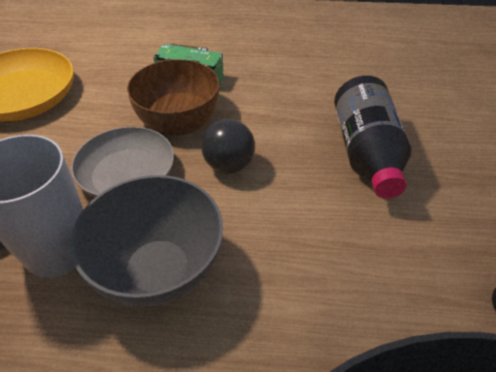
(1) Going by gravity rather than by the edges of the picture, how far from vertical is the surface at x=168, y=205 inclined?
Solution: 32 degrees
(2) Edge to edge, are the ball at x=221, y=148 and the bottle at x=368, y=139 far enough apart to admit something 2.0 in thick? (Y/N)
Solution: Y
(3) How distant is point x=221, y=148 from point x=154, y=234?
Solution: 4.1 in
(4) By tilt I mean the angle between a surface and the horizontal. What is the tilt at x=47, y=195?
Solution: 90 degrees
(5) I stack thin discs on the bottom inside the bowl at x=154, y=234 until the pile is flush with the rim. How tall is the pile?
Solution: 2.1 in
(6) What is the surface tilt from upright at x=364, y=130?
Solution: 54 degrees
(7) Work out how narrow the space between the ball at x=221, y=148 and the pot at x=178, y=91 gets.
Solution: 1.1 in
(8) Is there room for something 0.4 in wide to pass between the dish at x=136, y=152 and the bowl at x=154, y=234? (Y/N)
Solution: Y
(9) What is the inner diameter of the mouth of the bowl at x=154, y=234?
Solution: 4.6 in
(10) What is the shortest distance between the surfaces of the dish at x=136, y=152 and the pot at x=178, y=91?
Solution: 0.3 in
